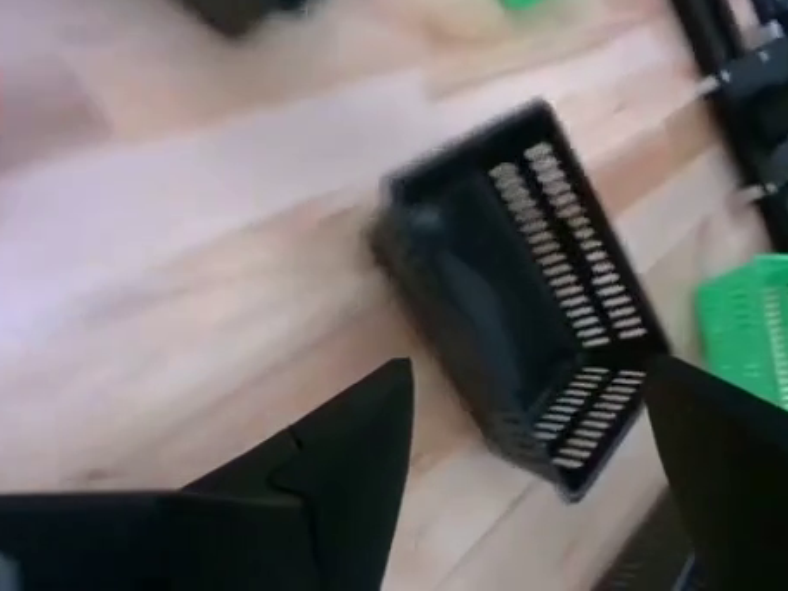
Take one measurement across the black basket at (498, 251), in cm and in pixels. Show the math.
Real span ≈ 10.9 cm
Edge pixels: (440, 362), (626, 262)
Span in the image = √((626 − 440)² + (362 − 262)²) = 211 px
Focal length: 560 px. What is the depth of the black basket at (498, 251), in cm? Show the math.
Distance from the camera = focal length × real span / span in the image = 560 × 10.9 / 211 = 28.9 cm
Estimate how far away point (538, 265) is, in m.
0.313
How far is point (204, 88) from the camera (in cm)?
22.1
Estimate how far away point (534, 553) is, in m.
0.285
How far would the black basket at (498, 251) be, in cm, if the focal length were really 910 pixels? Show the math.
Distance from the camera = focal length × real span / span in the image = 910 × 10.9 / 211 = 47.0 cm
